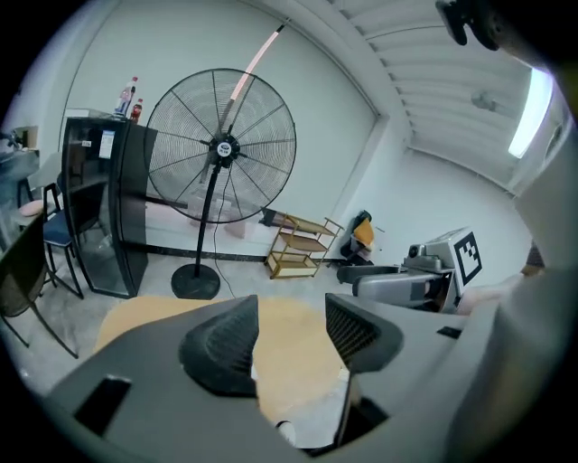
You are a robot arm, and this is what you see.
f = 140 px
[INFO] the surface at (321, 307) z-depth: 1.36 meters
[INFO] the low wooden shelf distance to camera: 1.54 meters
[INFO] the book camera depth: Not found
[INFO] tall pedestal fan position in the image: (222, 144)
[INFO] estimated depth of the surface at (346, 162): 1.64 meters
